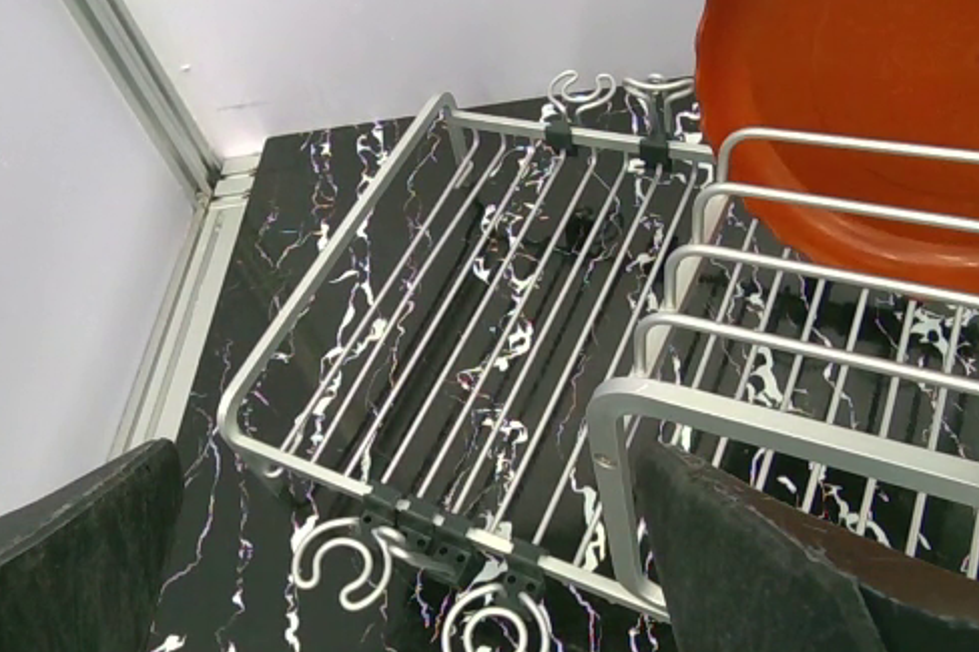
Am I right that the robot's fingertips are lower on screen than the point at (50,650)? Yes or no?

no

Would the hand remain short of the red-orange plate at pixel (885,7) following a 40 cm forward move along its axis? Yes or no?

no

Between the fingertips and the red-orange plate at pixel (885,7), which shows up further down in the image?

the fingertips

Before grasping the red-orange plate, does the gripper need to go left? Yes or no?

no

